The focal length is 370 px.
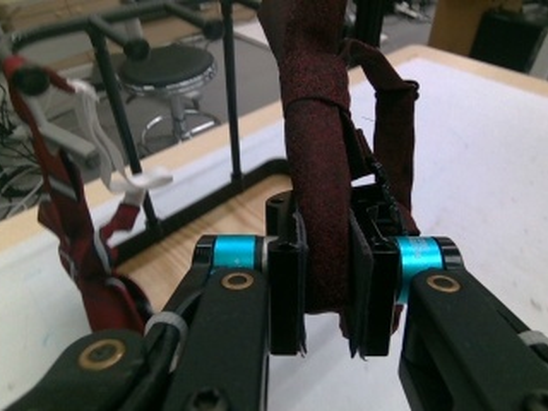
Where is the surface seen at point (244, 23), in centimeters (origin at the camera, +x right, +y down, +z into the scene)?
(-22.6, -138.8, 282.4)

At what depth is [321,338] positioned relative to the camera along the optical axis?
0.865 feet

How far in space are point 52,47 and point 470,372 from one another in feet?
6.359

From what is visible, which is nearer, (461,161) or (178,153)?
(461,161)

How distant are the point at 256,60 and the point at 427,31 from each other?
4.530 feet

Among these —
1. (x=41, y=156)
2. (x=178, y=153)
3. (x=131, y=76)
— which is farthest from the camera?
(x=131, y=76)

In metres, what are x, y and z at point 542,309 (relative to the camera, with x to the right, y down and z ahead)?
(0.204, 0.079, 0.276)

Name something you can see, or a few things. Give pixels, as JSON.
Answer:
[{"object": "dark red tie", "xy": [317, 172]}, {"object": "red striped tie", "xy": [69, 223]}]

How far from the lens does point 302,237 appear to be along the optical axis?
81 mm

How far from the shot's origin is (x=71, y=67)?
2233mm

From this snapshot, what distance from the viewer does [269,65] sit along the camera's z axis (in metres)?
2.276

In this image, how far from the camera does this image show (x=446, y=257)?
7.9 cm

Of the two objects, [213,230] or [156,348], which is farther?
[213,230]

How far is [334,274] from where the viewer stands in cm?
8.6

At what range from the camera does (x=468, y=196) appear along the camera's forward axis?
374 millimetres

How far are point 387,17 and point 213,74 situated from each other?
7.711ft

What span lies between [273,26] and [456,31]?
7.680ft

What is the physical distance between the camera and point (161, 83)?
1.137 metres
